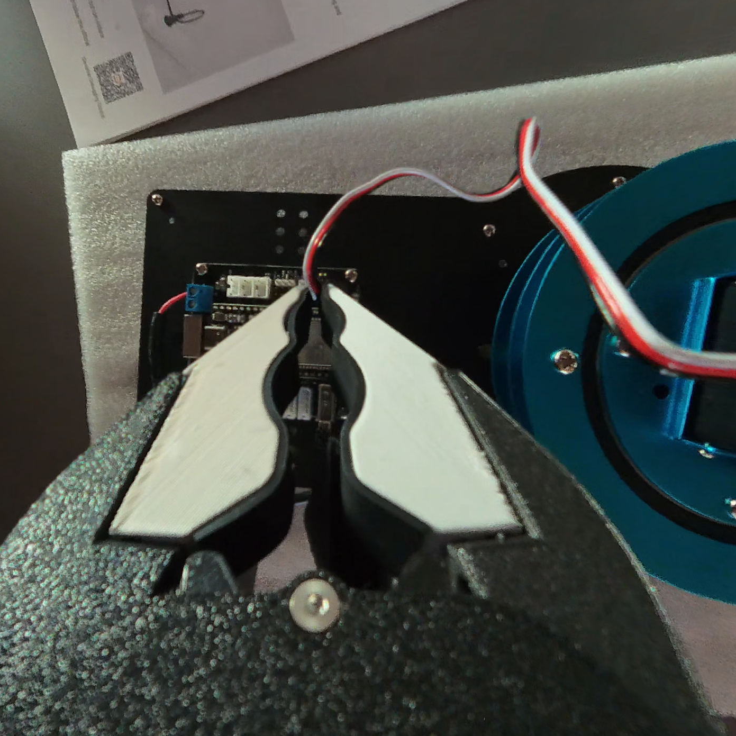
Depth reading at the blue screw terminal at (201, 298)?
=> around 15.9 cm
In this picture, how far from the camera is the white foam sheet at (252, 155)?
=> around 18.8 cm
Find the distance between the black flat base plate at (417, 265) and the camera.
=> around 18.7 cm
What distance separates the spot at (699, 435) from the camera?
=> around 11.5 cm
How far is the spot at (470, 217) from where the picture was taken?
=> around 18.6 cm
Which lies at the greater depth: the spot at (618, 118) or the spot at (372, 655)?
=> the spot at (618, 118)
